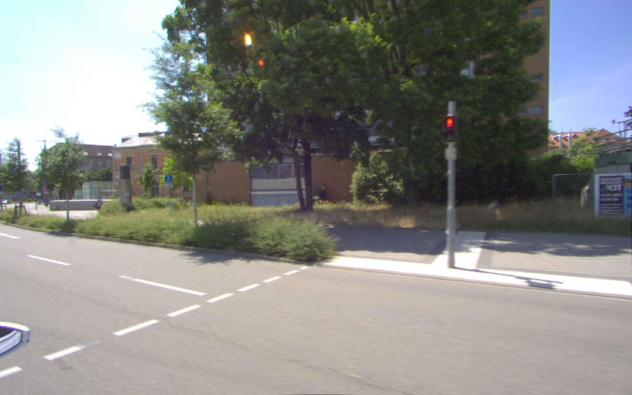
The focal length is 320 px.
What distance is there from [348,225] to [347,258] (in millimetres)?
6257

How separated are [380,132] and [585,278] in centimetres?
945

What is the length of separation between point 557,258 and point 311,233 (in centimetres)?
594

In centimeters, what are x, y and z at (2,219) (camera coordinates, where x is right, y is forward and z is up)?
(-2552, 2625, -125)

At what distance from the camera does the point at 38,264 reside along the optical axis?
8.16m

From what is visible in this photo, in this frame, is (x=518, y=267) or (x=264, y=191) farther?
(x=264, y=191)

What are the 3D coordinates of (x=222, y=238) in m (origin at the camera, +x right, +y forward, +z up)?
(-2.79, 9.62, -1.00)

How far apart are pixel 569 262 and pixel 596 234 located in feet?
15.1

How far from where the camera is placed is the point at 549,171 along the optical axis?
21.2 meters

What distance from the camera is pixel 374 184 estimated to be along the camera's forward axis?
26090 millimetres

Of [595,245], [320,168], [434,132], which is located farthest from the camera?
[320,168]

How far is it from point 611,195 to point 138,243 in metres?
17.9

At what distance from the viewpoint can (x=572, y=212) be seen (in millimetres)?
11811

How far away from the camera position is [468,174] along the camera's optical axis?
68.0 ft

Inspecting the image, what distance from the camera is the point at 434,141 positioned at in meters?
13.0

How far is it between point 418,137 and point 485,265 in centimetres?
781

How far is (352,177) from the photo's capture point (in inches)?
1139

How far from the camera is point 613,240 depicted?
375 inches

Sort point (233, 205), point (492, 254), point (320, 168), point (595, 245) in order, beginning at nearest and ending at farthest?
point (492, 254) < point (595, 245) < point (233, 205) < point (320, 168)

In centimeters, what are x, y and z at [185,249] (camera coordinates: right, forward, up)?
(-424, 1047, -143)

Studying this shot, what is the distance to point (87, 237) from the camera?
14.5 m

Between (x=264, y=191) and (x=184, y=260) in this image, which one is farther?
(x=264, y=191)

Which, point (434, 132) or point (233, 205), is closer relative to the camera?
point (434, 132)
